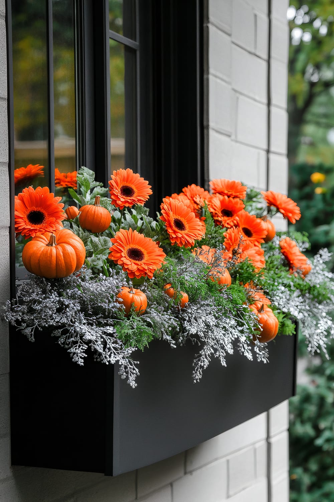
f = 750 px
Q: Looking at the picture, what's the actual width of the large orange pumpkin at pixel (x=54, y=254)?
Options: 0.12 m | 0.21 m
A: 0.12 m
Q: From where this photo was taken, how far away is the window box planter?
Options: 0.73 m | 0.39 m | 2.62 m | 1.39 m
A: 1.39 m
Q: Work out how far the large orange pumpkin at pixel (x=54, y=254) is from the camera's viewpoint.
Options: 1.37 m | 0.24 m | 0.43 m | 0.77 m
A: 1.37 m
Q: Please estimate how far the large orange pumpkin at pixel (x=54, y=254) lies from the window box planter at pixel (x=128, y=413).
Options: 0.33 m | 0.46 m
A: 0.33 m
